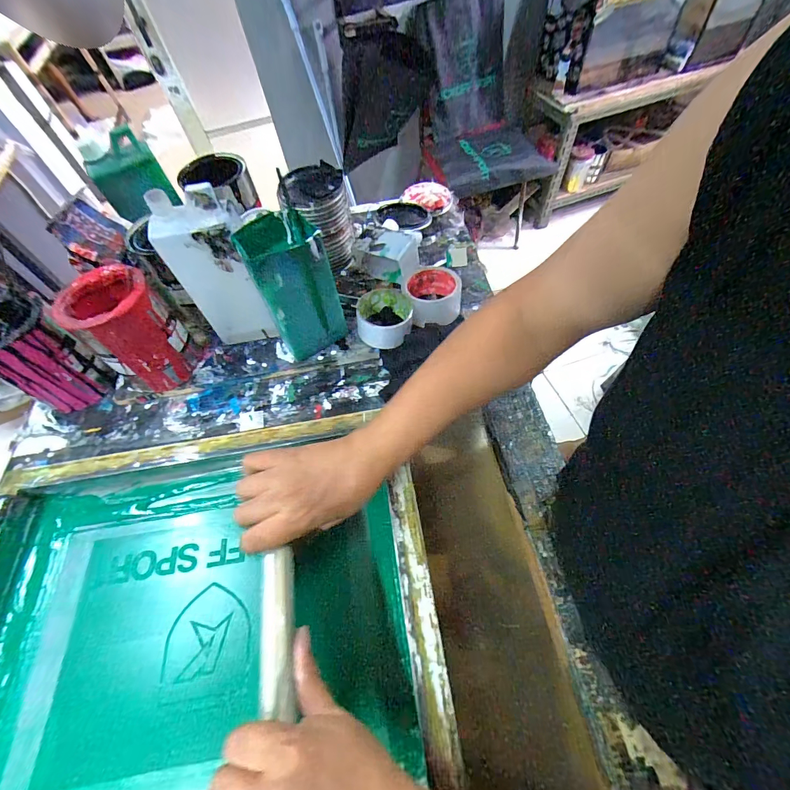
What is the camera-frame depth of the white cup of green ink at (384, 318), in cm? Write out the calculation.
Edges: (384, 287), (384, 350)
Physical span across the line of sight ~ 9.6 cm
Apparent span = 350 - 287 = 63 px
Focal length ~ 370 px
Distance = focal length * physical span / apparent span = 370 * 9.6 / 63 = 56.4 cm
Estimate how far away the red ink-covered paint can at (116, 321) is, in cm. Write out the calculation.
Edges: (70, 284), (191, 377)
Physical span across the line of sight ~ 21.7 cm
Apparent span = sqrt((191 - 70)**2 + (377 - 284)**2) = 153 px
Distance = focal length * physical span / apparent span = 370 * 21.7 / 153 = 52.5 cm
